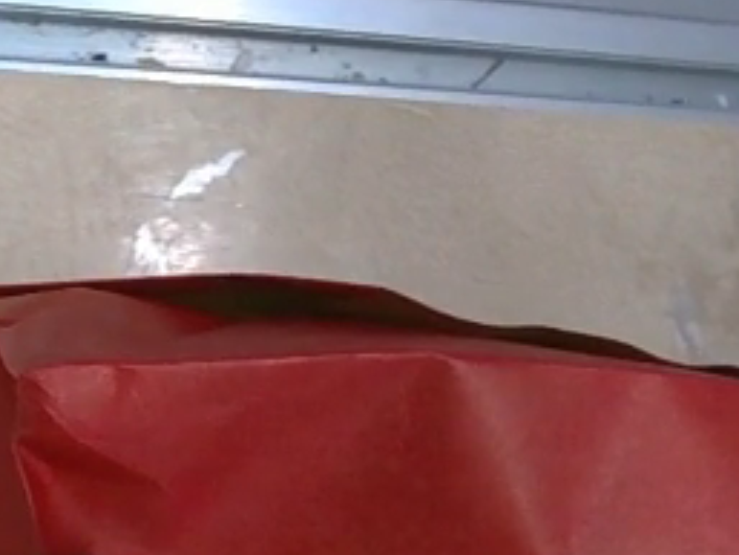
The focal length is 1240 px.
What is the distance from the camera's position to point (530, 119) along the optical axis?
0.254 meters

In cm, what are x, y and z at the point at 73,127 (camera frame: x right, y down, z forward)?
(-5.1, -2.6, 21.1)

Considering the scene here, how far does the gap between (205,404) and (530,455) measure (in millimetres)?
50

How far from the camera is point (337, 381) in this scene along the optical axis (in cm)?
17.7

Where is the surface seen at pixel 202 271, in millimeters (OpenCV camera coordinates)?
(-30, -1, 220)

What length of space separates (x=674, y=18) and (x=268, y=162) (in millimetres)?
120

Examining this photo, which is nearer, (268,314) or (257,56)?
(268,314)

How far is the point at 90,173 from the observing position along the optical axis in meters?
0.212

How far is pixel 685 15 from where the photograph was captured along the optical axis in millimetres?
306

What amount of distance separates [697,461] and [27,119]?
0.396 ft

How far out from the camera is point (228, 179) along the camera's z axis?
0.224 meters

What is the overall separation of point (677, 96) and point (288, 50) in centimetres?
9.5

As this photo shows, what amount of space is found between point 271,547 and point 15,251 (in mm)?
71

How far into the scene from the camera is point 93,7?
237 millimetres

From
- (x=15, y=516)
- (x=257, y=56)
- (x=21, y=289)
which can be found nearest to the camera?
(x=15, y=516)

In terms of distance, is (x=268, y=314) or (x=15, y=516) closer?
(x=15, y=516)

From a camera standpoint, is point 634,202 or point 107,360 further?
point 634,202

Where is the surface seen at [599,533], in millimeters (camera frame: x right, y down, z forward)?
(33, 38, 190)

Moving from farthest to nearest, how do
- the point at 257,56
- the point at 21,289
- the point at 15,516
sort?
the point at 257,56
the point at 21,289
the point at 15,516

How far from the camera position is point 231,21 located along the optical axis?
0.822ft

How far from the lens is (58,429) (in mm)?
152

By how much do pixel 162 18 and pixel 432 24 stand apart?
0.197ft

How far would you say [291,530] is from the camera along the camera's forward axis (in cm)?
17.3
